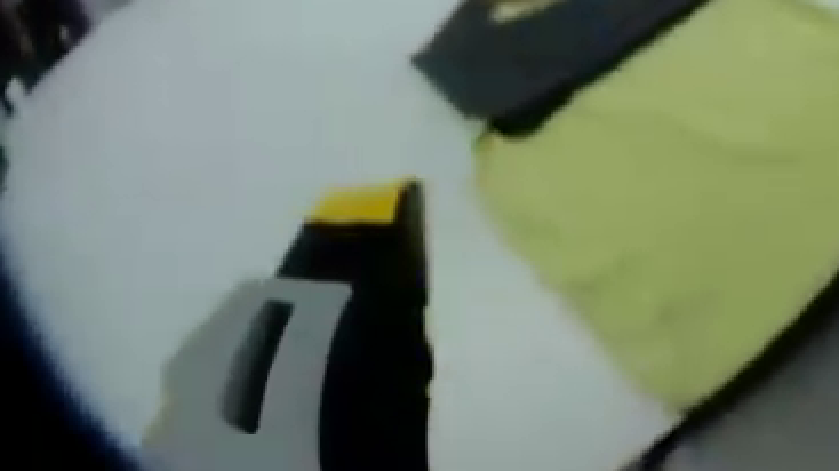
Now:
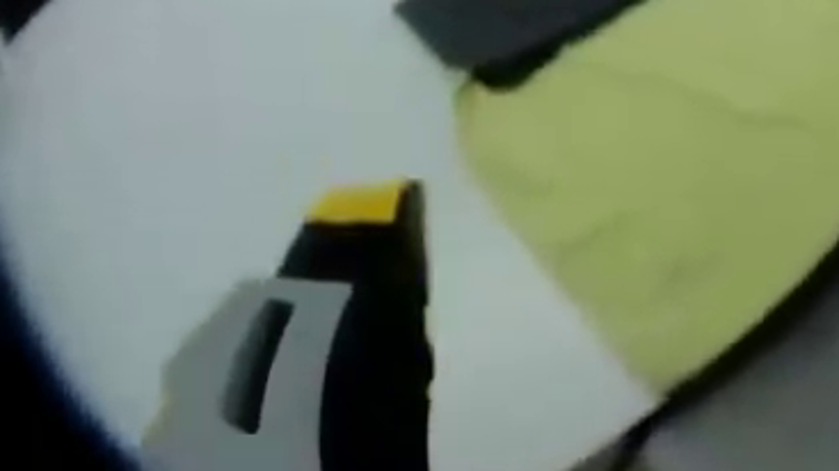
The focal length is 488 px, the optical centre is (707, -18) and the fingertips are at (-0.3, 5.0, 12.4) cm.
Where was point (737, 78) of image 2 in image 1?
[739, 117]
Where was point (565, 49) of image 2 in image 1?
[575, 95]
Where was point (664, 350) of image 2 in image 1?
[675, 377]
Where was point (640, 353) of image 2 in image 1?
[654, 379]
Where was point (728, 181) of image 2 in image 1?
[730, 218]
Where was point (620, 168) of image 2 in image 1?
[629, 209]
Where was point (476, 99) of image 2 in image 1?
[493, 148]
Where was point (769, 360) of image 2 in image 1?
[781, 379]
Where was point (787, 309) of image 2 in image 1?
[794, 334]
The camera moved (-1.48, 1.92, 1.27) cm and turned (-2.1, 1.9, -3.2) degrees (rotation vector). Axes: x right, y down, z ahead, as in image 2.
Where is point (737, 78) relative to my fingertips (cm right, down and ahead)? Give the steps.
Match in image 1: (739, 117)
Lens distortion: small
With the camera's turn undone = (739, 117) rotated by (2.1, -1.9, 3.2) degrees = (716, 99)
Shift in x = 716 − 737 = -21 px
Pixels from centre = 716 − 707 = 9 px
Depth = (focal length × move right − pixels from centre × move ahead) ÷ shift = (488 × (-1.48) − 9 × 1.27) ÷ (-21) = (-722.24 − 11.43) ÷ (-21) = -733.67 ÷ (-21) = 34.9 cm
Right of the camera = (x − centre x) × depth ÷ focal length = (737 − 707) × 34.9 ÷ 488 = 2.1 cm
Down from the camera = (y − centre y) × depth ÷ focal length = (78 − (-18)) × 34.9 ÷ 488 = 6.9 cm
Offset = (right, down, depth) − fingertips = (2.1, 6.9, 34.9) − (-0.3, 5.0, 12.4) = (2.4, 1.9, 22.5) cm
Between the fingers? no
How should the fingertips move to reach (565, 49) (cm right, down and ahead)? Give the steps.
Match in image 1: (575, 95)
Lens distortion: too large to triangulate
Depth ≈ 36.6 cm
Right of the camera ≈ -11.0 cm
Down from the camera ≈ 5.2 cm
Offset = (right, down, depth) − fingertips = (-11.0, 5.2, 36.6) − (-0.3, 5.0, 12.4) = (-10.7, 0.2, 24.2) cm
Between the fingers? no
